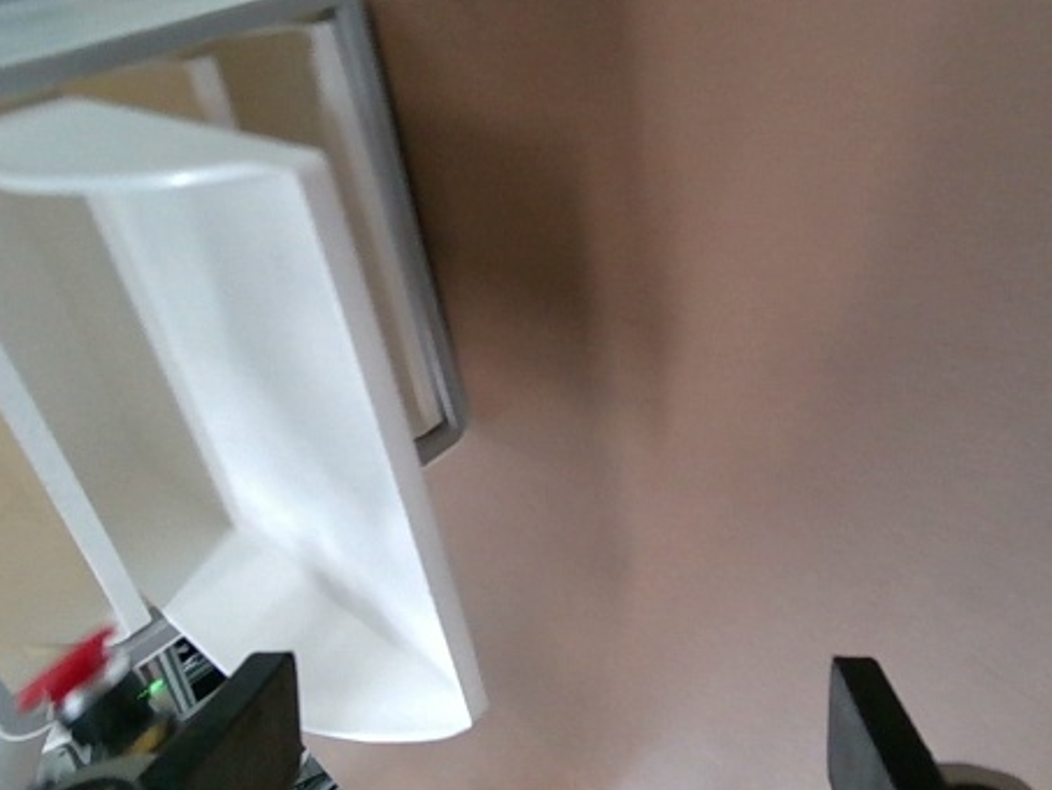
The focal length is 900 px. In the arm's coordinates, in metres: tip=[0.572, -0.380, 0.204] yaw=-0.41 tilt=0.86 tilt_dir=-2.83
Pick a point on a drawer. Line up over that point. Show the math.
Drawer: at (242, 403)
Where the gripper would land: (1001, 273)
Offset right in the picture ≈ -0.274 m
Offset up in the picture ≈ -0.104 m
Picture right, in the arm's axes = (cos(yaw), sin(yaw)) = (cos(-0.41), sin(-0.41)) = (0.917, -0.399)
Picture up, in the arm's axes = (-sin(yaw), cos(yaw)) = (0.399, 0.917)
Move = offset right × picture right + offset up × picture up = -0.274 × (0.917, -0.399) + (-0.104) × (0.399, 0.917) = (-0.293, 0.014) m
New position = tip + move = (0.572, -0.380) + (-0.293, 0.014) = (0.279, -0.366) m
Length of the move = √((-0.293)² + 0.014²) = 0.293 m
Already lined up (within 0.02 m)? 0.293 ≥ 0.02, so no
